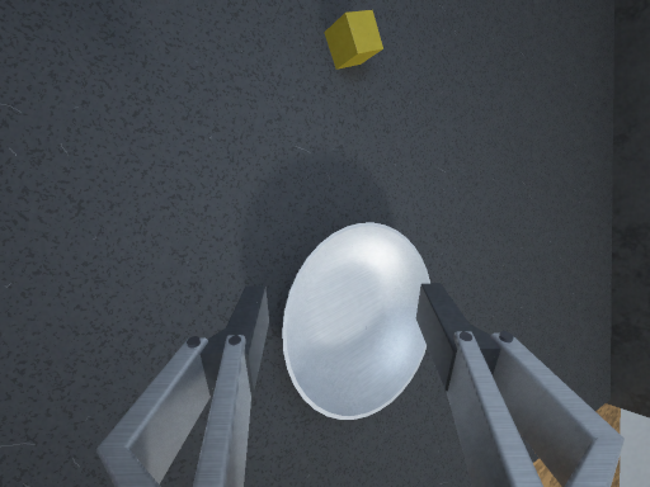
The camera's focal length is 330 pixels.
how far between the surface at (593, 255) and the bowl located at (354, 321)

59.6 cm

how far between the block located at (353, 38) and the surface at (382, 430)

36.2 cm

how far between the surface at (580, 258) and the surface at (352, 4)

59.0 cm

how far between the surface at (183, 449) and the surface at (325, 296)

15.0 cm

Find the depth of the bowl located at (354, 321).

30.5 cm

